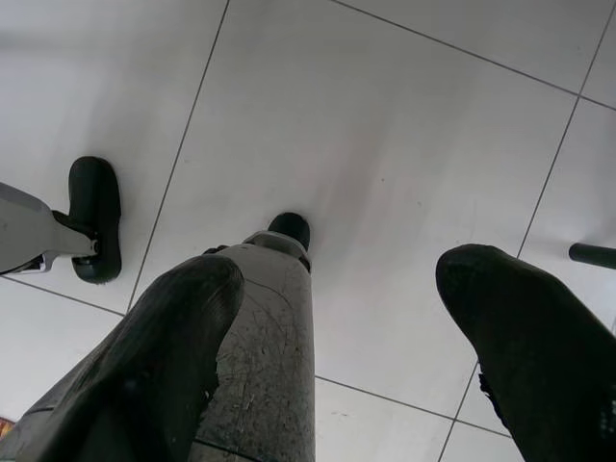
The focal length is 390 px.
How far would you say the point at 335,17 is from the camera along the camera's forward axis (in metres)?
0.541

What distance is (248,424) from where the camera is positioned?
0.303 feet

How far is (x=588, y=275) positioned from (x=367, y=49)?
47.1 centimetres

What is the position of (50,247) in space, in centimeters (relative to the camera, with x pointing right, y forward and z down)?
(-27.7, 41.7, 2.3)

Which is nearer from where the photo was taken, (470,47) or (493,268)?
(493,268)

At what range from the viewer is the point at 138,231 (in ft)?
1.926

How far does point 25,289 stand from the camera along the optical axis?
59.1cm

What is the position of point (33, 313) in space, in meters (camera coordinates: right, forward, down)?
(-0.417, 0.589, 0.132)

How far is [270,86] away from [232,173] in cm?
13.8

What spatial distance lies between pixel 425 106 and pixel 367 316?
322mm

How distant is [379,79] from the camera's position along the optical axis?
0.554m

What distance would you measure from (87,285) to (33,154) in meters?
0.208

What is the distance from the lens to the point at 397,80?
554 millimetres

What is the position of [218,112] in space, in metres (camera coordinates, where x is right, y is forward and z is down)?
(-0.131, 0.566, -0.166)

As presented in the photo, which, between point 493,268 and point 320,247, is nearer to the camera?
point 493,268

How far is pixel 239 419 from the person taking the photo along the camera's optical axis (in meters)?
0.092

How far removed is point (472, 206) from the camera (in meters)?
0.578

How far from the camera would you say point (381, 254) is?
58.5 centimetres

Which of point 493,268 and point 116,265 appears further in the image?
point 116,265

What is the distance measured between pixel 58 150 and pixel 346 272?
46.3 cm

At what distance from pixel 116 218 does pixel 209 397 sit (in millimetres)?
562
